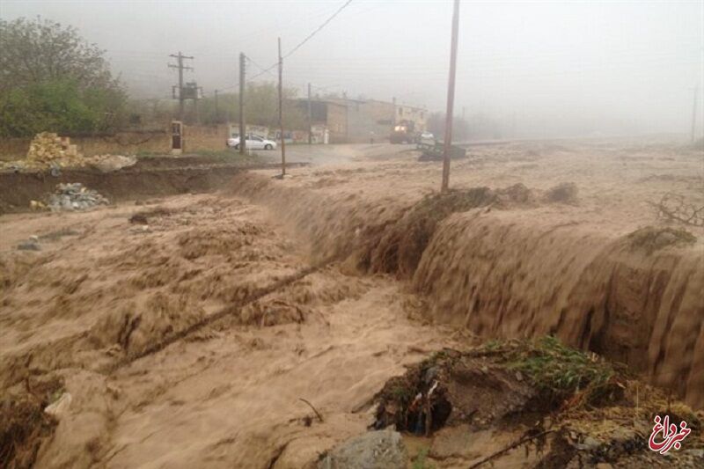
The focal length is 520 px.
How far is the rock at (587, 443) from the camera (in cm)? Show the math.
Endpoints: (575, 446), (601, 442)
Physical size ~ 13.4 cm
Size in the image = sqrt((601 - 575)**2 + (446 - 442)**2) = 26 px
Distance from the camera = focal length * physical size / size in the image = 520 * 13.4 / 26 = 268.0 cm
